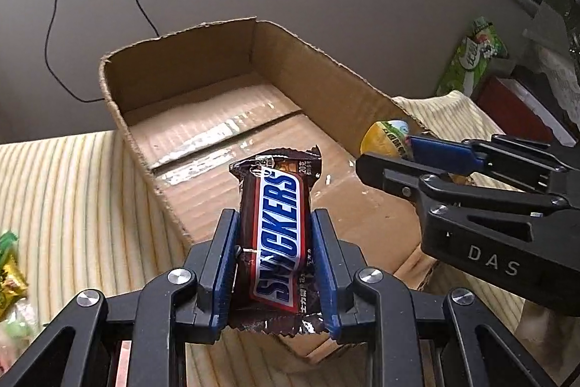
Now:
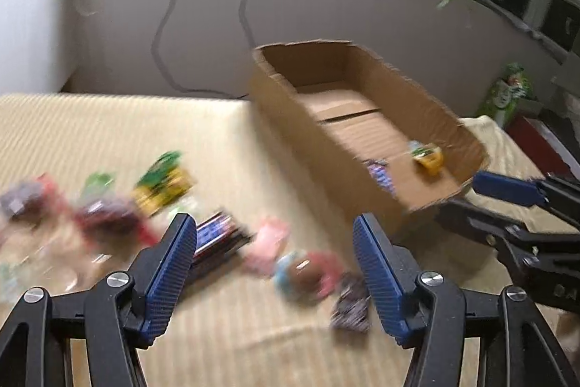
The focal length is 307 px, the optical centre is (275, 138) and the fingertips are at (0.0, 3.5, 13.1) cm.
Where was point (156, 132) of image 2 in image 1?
[1, 200]
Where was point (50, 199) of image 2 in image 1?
out of view
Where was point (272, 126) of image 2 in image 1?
[134, 168]
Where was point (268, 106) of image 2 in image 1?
[124, 140]
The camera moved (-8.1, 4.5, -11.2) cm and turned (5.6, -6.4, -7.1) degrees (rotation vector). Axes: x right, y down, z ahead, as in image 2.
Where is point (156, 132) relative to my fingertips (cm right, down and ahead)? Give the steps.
Same point in image 1: (1, 200)
Lens distortion: too large to triangulate
Depth: about 29.5 cm
Right of the camera: about -12.1 cm
Down from the camera: about -0.6 cm
Offset = (right, down, depth) - fingertips = (-12.1, -0.6, 29.5) - (0.0, 3.5, 13.1) = (-12.1, -4.1, 16.4) cm
Between the fingers? no
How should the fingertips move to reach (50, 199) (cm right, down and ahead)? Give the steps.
Same point in image 1: out of view, so can't triangulate
Depth: about 19.5 cm
Right of the camera: about -18.1 cm
Down from the camera: about 4.9 cm
Offset = (right, down, depth) - fingertips = (-18.1, 4.9, 19.5) - (0.0, 3.5, 13.1) = (-18.1, 1.4, 6.4) cm
Between the fingers? no
